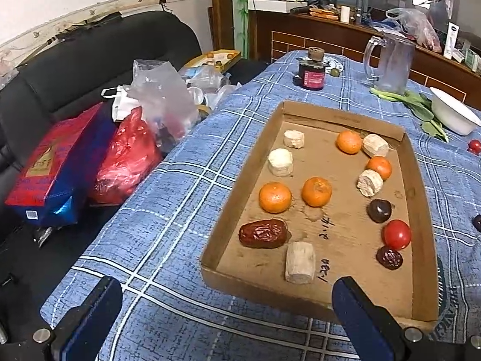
The dark date at (263, 234) sits 23.0 cm from the camera.
The longest side of the dark date at (263, 234) is approximately 4.7 cm.
In the real scene, the small red tomato at (396, 232) and the shallow cardboard tray at (344, 236) are separated by 5.5 cm, point to point.
The dark date at (263, 234) is approximately 2.5 cm in width.
